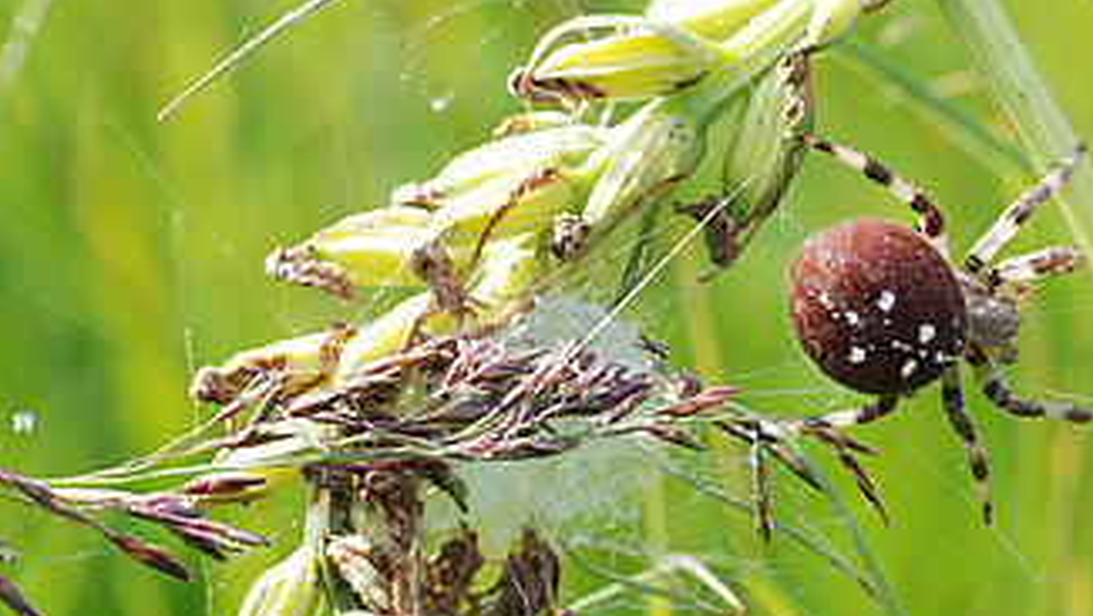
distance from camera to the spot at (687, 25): 0.20 m
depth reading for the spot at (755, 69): 0.19 m
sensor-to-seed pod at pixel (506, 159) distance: 0.19 m
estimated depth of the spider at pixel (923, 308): 0.21 m
